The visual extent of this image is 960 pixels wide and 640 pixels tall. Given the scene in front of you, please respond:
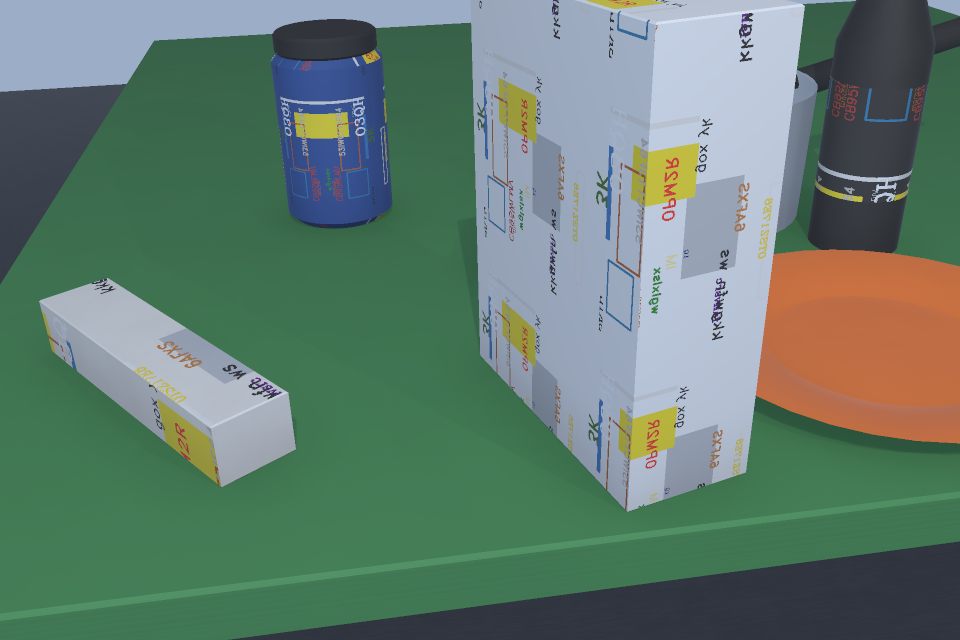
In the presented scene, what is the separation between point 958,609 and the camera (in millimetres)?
1606

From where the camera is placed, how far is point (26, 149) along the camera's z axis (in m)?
3.929

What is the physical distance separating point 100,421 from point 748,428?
32.5 cm

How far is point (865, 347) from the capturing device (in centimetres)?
55.1

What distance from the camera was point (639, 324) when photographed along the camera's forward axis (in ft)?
1.281

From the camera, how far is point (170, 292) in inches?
25.37

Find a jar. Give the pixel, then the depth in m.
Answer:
[332,122], 0.691 m

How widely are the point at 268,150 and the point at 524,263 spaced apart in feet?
1.634

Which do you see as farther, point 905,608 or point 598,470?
point 905,608

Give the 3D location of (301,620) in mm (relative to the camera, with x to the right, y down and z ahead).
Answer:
(-75, 126, 413)

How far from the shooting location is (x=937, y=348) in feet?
1.798

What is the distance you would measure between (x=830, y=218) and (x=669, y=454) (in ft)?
1.016

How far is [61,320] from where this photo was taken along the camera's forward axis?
54.4 centimetres

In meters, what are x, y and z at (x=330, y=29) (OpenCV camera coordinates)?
(-0.106, -0.206, 0.697)

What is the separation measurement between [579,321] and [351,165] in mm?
325

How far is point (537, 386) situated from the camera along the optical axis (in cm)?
49.5

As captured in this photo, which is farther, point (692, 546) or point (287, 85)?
point (287, 85)
